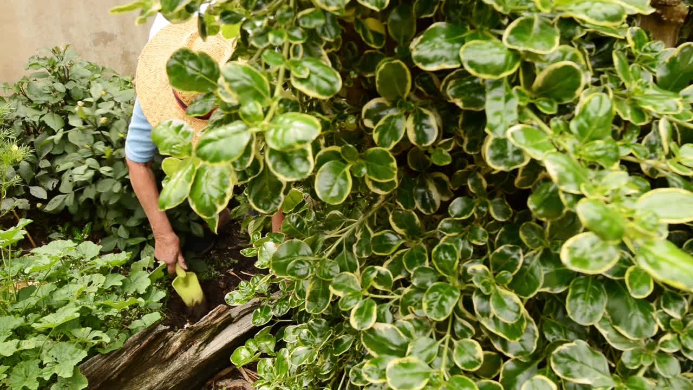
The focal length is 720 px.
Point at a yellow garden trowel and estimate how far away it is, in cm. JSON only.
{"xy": [190, 292], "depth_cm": 218.9}
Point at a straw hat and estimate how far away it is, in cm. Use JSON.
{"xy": [157, 76], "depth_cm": 191.9}
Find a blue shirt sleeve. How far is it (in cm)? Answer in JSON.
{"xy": [139, 137], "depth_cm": 204.6}
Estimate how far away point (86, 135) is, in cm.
229.9
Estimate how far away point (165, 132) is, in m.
1.006
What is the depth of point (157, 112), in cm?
191.6
